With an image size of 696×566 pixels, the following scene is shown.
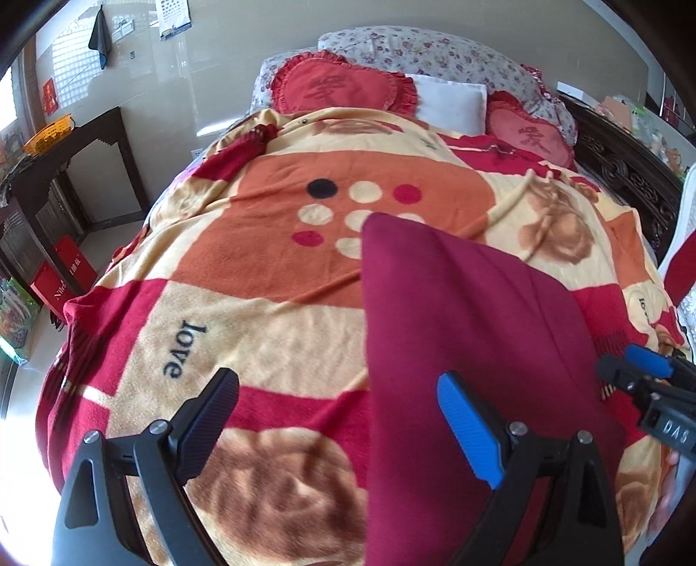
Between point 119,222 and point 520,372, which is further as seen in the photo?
point 119,222

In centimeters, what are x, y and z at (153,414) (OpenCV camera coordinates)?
(-13.8, 8.8, 15.3)

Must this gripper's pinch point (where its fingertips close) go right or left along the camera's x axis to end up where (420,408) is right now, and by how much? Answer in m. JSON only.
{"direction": "right", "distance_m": 0.040}

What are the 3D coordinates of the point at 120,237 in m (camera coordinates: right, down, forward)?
(-1.417, -0.398, 1.289)

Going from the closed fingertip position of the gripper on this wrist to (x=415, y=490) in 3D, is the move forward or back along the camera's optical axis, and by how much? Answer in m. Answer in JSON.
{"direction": "back", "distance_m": 0.038}

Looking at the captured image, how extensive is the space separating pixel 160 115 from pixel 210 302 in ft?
4.890

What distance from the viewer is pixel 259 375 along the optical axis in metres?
0.188

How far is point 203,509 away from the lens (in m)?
0.121

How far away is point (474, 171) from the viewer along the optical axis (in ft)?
1.030

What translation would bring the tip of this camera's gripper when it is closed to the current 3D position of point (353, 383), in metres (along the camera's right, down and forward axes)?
(0.012, 0.027, 0.054)

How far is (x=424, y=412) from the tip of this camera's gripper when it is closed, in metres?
0.049

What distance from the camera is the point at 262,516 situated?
12.3cm

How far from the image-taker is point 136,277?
0.232 meters

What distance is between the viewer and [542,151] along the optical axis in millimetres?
587

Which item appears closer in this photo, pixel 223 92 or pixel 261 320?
pixel 261 320

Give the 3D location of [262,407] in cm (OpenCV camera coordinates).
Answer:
(-5.2, 7.8, 17.3)

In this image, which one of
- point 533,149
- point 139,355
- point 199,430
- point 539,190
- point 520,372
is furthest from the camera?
point 533,149

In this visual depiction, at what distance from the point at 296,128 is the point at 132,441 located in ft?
1.631

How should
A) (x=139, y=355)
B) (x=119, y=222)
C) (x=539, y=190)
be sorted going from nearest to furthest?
(x=139, y=355)
(x=539, y=190)
(x=119, y=222)

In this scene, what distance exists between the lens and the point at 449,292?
0.489ft

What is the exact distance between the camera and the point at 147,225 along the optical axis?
32.4cm

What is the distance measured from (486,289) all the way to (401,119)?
0.445 metres

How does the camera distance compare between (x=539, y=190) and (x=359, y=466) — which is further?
(x=539, y=190)

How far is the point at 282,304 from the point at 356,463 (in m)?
0.138

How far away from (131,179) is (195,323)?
67.08 inches

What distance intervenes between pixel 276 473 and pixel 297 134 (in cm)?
46.6

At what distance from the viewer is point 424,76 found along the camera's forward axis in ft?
1.981
